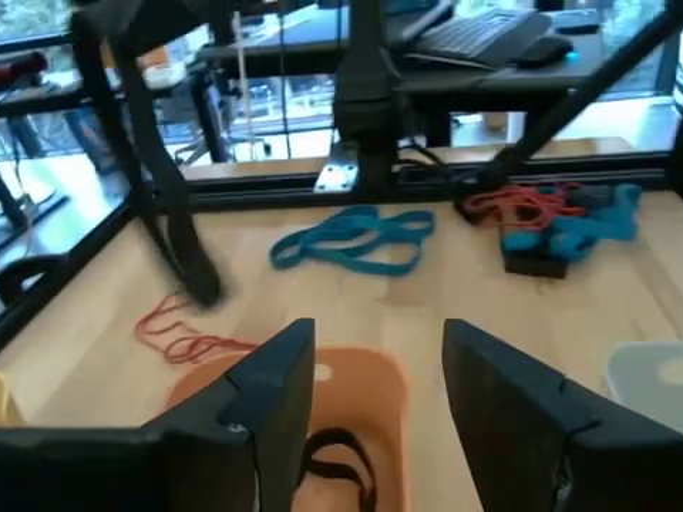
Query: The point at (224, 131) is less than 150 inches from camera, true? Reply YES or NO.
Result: YES.
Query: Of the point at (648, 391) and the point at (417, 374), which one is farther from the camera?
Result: The point at (417, 374).
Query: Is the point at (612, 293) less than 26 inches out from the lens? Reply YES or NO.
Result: YES.
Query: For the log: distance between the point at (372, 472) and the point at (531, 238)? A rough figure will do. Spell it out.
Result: Eleven inches.
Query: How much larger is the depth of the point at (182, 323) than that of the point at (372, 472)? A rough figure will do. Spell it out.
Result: Seven inches.
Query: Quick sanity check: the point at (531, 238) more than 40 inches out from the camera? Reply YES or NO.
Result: NO.
